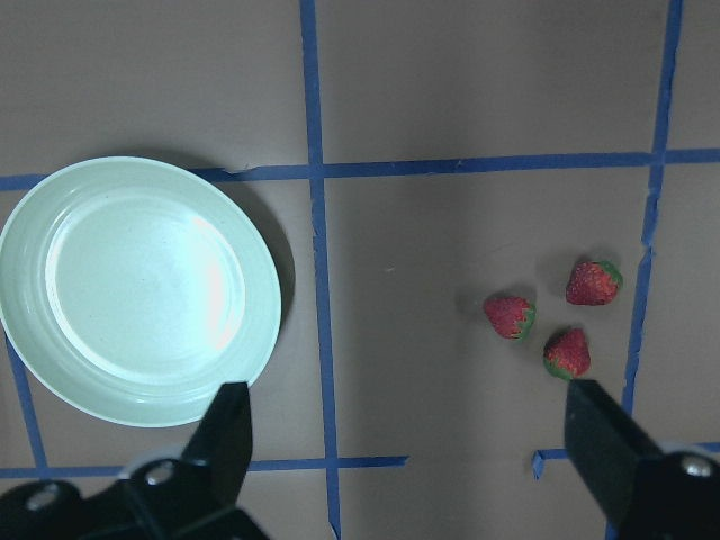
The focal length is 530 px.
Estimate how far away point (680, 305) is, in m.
0.398
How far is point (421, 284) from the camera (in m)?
0.391
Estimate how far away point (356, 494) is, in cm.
44.1
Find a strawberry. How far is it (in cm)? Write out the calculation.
Position in the image: (596, 281)
Opposite edges: (594, 262), (594, 305)
Apparent size = 305 - 262 = 43 px
Actual size: about 3.0 cm
Distance = focal length * actual size / apparent size = 530 * 3.0 / 43 = 37.0 cm
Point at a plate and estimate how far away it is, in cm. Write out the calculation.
Position in the image: (141, 289)
Opposite edges: (140, 159), (140, 425)
Apparent size = 425 - 159 = 266 px
Actual size: about 19.7 cm
Distance = focal length * actual size / apparent size = 530 * 19.7 / 266 = 39.3 cm
